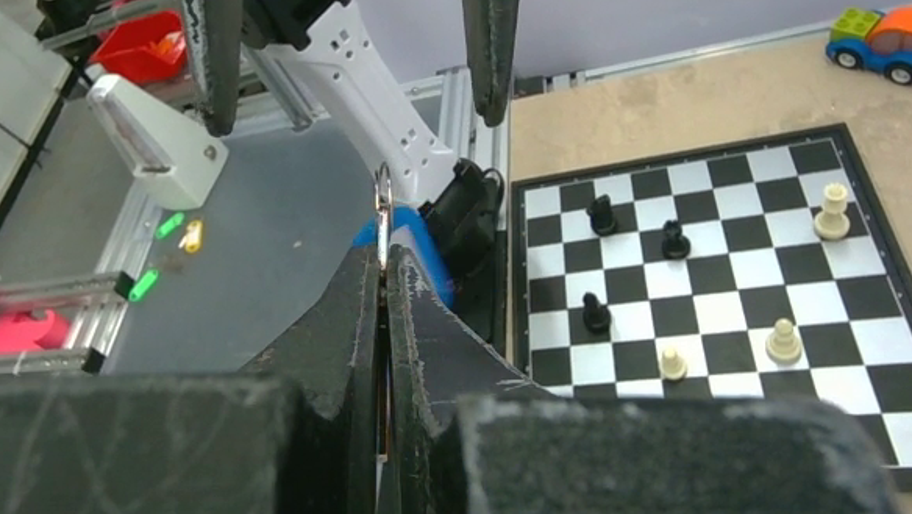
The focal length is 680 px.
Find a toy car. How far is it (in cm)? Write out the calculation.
Pixel: (900, 42)
Edges: (883, 74), (902, 8)
Size in pixels = √((902 − 883)² + (74 − 8)²) = 69 px
Physical size ≈ 6.3 cm
Distance from the camera = focal length × physical size ÷ size in pixels = 680 × 6.3 ÷ 69 = 62.1 cm
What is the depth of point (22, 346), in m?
0.903
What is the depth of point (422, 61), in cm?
92.2
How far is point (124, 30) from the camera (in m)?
1.330
